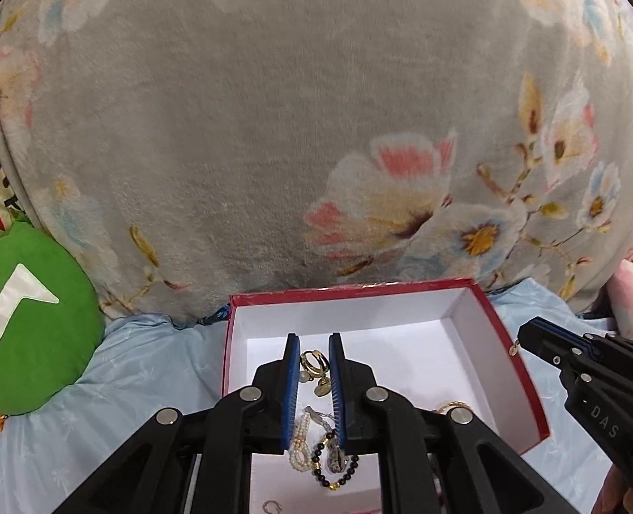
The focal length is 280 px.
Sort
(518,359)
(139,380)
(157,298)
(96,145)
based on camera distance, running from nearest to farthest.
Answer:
1. (96,145)
2. (518,359)
3. (139,380)
4. (157,298)

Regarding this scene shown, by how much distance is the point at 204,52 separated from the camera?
184mm

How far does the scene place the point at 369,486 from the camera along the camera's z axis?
0.704 ft

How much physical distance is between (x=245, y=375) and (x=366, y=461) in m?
0.180

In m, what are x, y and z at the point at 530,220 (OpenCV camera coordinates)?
(0.345, -0.063, 0.344)

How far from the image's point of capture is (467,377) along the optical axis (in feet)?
1.040

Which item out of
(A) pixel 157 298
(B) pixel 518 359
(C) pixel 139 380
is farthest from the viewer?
(A) pixel 157 298

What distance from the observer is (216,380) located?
0.318 m

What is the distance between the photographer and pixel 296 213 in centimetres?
31.3

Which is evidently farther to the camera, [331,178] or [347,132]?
[331,178]

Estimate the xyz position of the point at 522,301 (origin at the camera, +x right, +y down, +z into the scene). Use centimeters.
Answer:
(39.6, 8.0, 41.5)

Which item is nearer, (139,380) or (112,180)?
(112,180)

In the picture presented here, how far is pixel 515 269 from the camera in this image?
16.75 inches

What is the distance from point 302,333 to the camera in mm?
364

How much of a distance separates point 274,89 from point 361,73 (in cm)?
8.0

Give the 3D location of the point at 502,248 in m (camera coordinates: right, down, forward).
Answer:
(0.306, -0.018, 0.380)

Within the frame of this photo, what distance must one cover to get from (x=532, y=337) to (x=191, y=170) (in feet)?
1.104

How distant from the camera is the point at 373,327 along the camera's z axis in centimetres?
37.7

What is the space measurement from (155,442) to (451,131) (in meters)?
0.329

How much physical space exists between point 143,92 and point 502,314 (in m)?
0.599

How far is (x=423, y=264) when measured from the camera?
0.395m

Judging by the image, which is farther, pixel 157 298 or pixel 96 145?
pixel 157 298

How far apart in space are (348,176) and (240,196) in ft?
0.392
